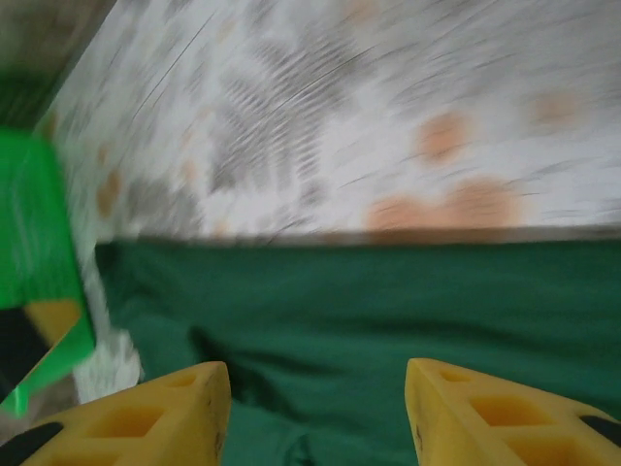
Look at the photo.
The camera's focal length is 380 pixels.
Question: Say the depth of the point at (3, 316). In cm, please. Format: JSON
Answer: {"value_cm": 25}

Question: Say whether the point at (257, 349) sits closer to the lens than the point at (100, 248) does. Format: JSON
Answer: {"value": true}

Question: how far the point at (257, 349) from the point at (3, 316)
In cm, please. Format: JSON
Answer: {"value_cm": 17}

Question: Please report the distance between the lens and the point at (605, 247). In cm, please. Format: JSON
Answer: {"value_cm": 14}

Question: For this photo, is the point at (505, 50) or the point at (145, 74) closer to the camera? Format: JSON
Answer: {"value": "point at (505, 50)"}

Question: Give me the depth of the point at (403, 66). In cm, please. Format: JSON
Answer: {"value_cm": 18}

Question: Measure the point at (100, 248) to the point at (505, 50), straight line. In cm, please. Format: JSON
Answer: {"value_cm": 42}

